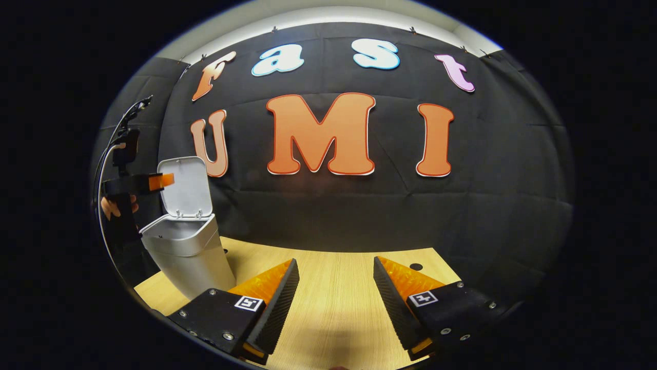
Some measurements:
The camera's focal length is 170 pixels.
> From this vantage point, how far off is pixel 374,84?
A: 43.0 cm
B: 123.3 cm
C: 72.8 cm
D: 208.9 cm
A
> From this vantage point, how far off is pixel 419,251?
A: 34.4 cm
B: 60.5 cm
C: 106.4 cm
B
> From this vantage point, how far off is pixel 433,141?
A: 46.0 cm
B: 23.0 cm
A
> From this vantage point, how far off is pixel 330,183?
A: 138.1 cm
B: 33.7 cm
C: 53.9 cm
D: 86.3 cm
C
